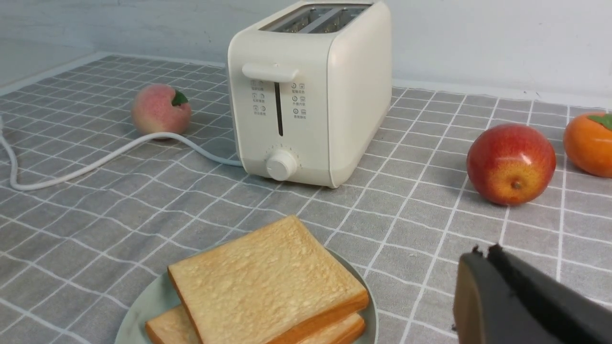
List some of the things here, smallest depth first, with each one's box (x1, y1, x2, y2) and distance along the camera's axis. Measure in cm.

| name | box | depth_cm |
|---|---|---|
| bread slice | [168, 215, 369, 344] | 32.0 |
| light green plate | [115, 248, 379, 344] | 34.8 |
| white toaster | [227, 0, 392, 188] | 40.2 |
| red apple | [467, 124, 556, 205] | 40.3 |
| orange persimmon | [563, 112, 612, 178] | 45.9 |
| red apple | [131, 84, 192, 135] | 58.2 |

